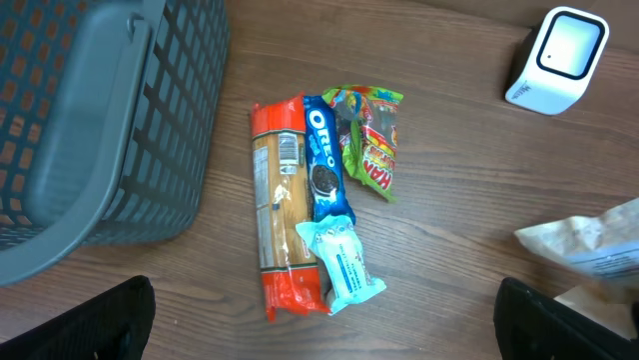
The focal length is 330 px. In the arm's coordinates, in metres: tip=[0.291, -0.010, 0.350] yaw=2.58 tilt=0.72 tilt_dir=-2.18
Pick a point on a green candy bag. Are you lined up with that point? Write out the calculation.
Green candy bag: pixel (364, 105)
Going straight down, the gripper lands at: (308, 275)
Offset right in the image ≈ 0.070 m
Offset up in the image ≈ 0.218 m
Image right, in the arm's axes = (cos(yaw), sin(yaw)) = (cos(2.58), sin(2.58)) = (-0.846, 0.533)
Image up, in the arm's axes = (-sin(yaw), cos(yaw)) = (-0.533, -0.846)
Move = offset right · image right + offset up · image up = 0.070 · (-0.846, 0.533) + 0.218 · (-0.533, -0.846) = (-0.175, -0.147) m
New position = tip + move = (0.291, -0.010) + (-0.175, -0.147) = (0.116, -0.157) m
Length of the move = √((-0.175)² + (-0.147)²) = 0.229 m
Lined up (within 0.02 m)? 0.229 ≥ 0.02, so no
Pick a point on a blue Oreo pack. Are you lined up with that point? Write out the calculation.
Blue Oreo pack: pixel (322, 154)
Going straight down, the gripper lands at: (308, 275)
Offset right in the image ≈ 0.016 m
Offset up in the image ≈ 0.160 m
Image right, in the arm's axes = (cos(yaw), sin(yaw)) = (cos(2.58), sin(2.58)) = (-0.846, 0.533)
Image up, in the arm's axes = (-sin(yaw), cos(yaw)) = (-0.533, -0.846)
Move = offset right · image right + offset up · image up = 0.016 · (-0.846, 0.533) + 0.160 · (-0.533, -0.846) = (-0.099, -0.127) m
New position = tip + move = (0.291, -0.010) + (-0.099, -0.127) = (0.192, -0.137) m
Length of the move = √((-0.099)² + (-0.127)²) = 0.161 m
Lined up (within 0.02 m)? 0.161 ≥ 0.02, so no
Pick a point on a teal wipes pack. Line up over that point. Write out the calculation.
Teal wipes pack: pixel (329, 236)
Going straight down, the gripper lands at: (308, 275)
Offset right in the image ≈ 0.025 m
Offset up in the image ≈ 0.048 m
Image right, in the arm's axes = (cos(yaw), sin(yaw)) = (cos(2.58), sin(2.58)) = (-0.846, 0.533)
Image up, in the arm's axes = (-sin(yaw), cos(yaw)) = (-0.533, -0.846)
Move = offset right · image right + offset up · image up = 0.025 · (-0.846, 0.533) + 0.048 · (-0.533, -0.846) = (-0.047, -0.027) m
New position = tip + move = (0.291, -0.010) + (-0.047, -0.027) = (0.244, -0.037) m
Length of the move = √((-0.047)² + (-0.027)²) = 0.054 m
Lined up to begin with (within 0.02 m)? 0.054 ≥ 0.02, so no
